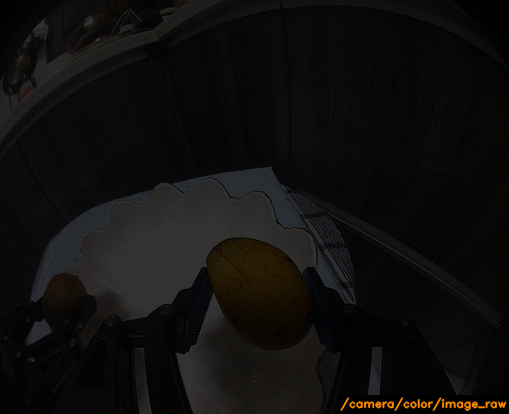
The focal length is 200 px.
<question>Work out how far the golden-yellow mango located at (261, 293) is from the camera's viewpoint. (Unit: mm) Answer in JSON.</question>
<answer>{"answer_mm": 86}</answer>
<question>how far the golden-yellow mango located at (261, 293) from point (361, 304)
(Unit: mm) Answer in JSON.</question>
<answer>{"answer_mm": 474}</answer>
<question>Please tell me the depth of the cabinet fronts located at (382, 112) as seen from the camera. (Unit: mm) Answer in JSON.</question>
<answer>{"answer_mm": 166}</answer>
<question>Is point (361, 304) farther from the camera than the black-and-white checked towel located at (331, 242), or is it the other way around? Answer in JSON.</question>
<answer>{"answer": "point (361, 304)"}</answer>
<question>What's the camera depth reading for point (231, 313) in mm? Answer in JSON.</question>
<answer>{"answer_mm": 87}</answer>
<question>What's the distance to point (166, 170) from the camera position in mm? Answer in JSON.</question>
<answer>{"answer_mm": 552}</answer>
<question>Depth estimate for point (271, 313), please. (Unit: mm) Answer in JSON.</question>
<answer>{"answer_mm": 81}</answer>
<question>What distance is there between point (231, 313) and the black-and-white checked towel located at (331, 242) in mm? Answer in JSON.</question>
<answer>{"answer_mm": 170}</answer>
